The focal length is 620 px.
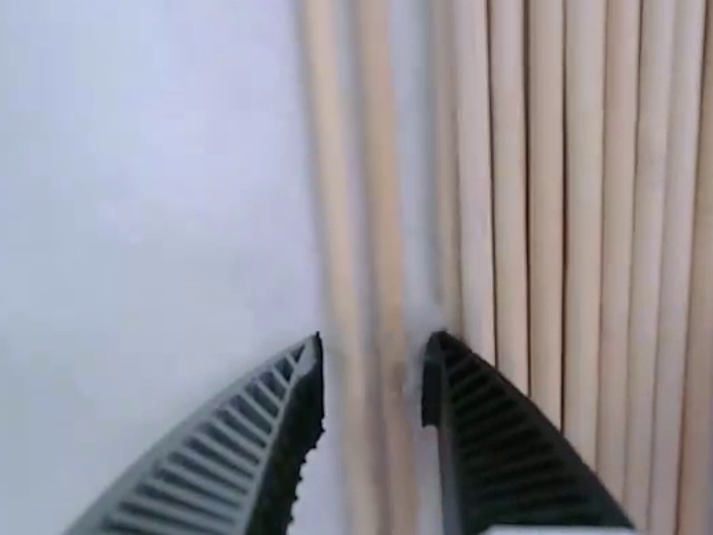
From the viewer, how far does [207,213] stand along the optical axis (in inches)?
5.11

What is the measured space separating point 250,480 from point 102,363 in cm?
6.3

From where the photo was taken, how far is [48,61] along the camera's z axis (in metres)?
0.126

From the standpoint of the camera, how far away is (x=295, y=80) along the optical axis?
0.404 feet

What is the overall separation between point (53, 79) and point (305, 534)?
0.112 metres

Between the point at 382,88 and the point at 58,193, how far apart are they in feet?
0.233

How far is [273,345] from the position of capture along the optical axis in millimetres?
136

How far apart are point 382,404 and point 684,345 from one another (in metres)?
0.063

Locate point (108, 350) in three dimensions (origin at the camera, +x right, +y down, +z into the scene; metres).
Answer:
(-0.054, 0.018, 0.138)

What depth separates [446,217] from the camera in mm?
126

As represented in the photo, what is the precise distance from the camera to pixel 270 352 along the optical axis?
0.136 meters

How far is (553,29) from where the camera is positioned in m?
0.115

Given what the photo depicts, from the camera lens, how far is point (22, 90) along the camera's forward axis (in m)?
0.127

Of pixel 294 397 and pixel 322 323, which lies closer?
pixel 294 397

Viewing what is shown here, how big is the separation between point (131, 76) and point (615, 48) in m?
0.095

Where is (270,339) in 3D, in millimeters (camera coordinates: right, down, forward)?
(-18, 16, 135)

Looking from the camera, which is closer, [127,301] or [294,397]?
[294,397]

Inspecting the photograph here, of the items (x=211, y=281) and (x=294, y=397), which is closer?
(x=294, y=397)

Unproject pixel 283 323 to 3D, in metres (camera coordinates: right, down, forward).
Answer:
(-0.016, 0.012, 0.134)

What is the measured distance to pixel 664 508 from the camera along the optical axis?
0.442 ft

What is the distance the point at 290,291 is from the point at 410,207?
31 mm
